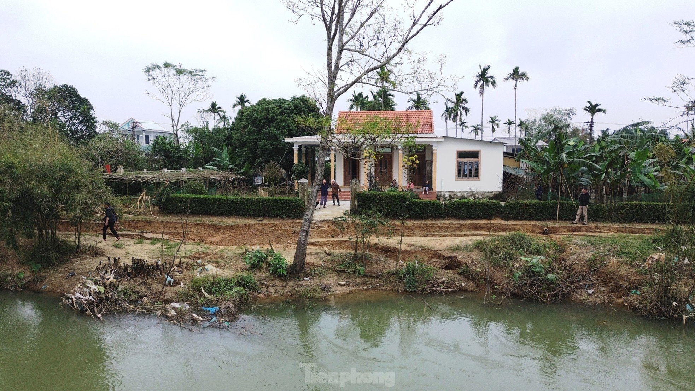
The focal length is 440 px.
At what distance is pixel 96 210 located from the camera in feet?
41.1

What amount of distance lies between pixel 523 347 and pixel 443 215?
29.0ft

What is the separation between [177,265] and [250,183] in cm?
1482

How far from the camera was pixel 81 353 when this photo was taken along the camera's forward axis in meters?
8.32

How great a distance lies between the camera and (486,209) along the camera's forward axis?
17406 millimetres

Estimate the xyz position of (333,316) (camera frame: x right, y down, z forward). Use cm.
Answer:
(-34, 283, 1020)

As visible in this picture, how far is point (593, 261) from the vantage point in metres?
11.6

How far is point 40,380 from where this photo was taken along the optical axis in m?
7.42

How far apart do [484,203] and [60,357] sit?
14.5 meters

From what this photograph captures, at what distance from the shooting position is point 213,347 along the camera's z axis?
852 centimetres

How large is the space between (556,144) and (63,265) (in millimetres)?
17434

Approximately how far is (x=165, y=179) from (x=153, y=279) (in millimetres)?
9428

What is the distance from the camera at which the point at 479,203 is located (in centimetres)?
1734

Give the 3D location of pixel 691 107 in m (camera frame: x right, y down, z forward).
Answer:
(18.00, -4.61, 22.77)

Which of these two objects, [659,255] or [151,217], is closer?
[659,255]

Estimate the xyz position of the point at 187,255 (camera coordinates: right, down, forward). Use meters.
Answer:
(-4.86, 1.81, 13.26)

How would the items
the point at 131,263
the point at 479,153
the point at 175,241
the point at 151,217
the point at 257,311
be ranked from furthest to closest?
the point at 479,153 > the point at 151,217 > the point at 175,241 > the point at 131,263 > the point at 257,311

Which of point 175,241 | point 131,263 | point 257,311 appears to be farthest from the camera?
point 175,241

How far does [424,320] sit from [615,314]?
463cm

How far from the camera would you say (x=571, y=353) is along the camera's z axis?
338 inches

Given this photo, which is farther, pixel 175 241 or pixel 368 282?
pixel 175 241

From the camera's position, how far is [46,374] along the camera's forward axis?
24.9 ft

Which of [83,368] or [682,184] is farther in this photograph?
[682,184]
